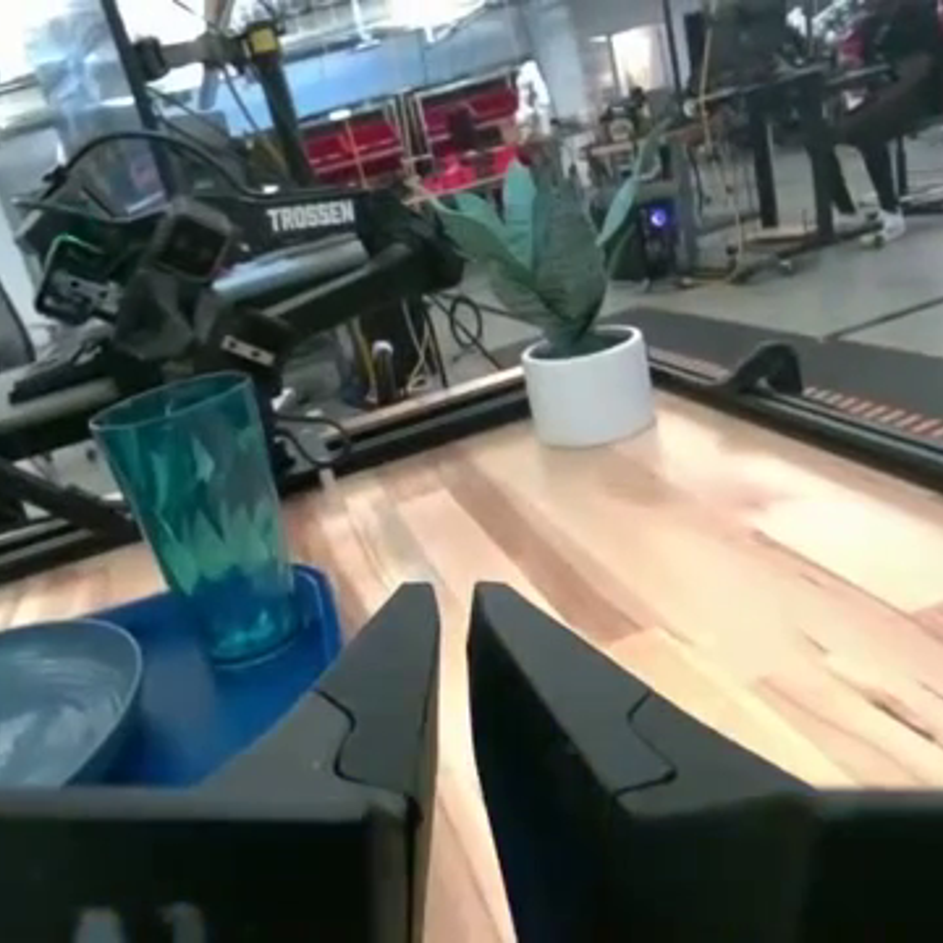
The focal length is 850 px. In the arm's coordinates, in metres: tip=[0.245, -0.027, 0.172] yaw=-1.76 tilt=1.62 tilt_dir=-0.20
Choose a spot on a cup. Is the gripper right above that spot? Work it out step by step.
Cup: at (184, 441)
Going straight down, the gripper lands: below the picture
Error right in the picture ≈ -0.121 m
Error up in the picture ≈ 0.323 m
Picture right, in the arm's axes = (cos(yaw), sin(yaw)) = (cos(-1.76), sin(-1.76)) = (-0.188, -0.982)
Picture up, in the arm's axes = (-sin(yaw), cos(yaw)) = (0.982, -0.188)
Move = error right · picture right + error up · picture up = -0.121 · (-0.188, -0.982) + 0.323 · (0.982, -0.188) = (0.340, 0.058) m
Target = tip + move = (0.245, -0.027) + (0.340, 0.058) = (0.585, 0.031) m
Distance to move = √(0.340² + 0.058²) = 0.345 m
Lined up (within 0.02 m)? 0.345 ≥ 0.02, so no
